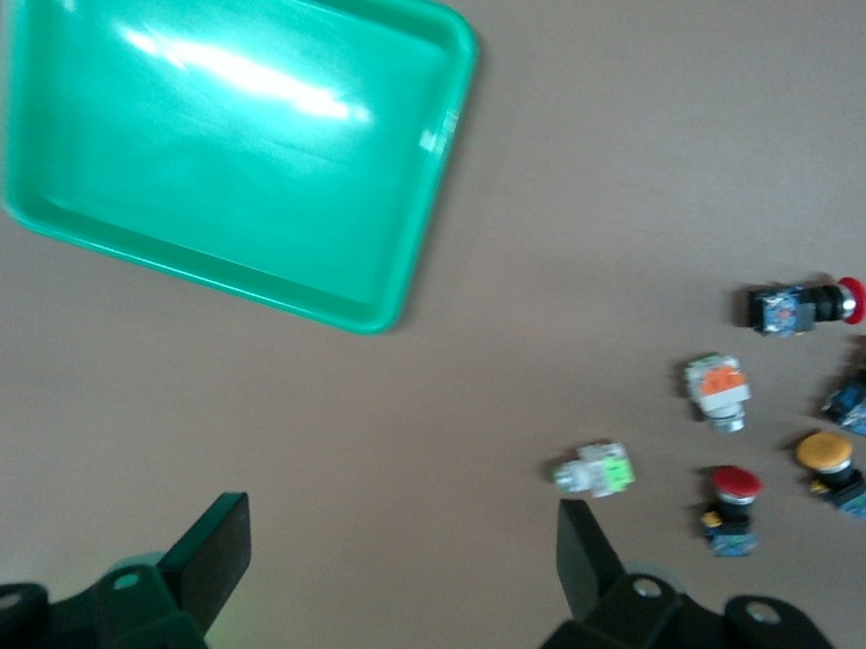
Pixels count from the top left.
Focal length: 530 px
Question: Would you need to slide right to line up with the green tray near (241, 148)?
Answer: no

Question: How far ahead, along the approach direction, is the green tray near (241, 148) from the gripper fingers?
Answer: The green tray near (241, 148): 27.6 cm.

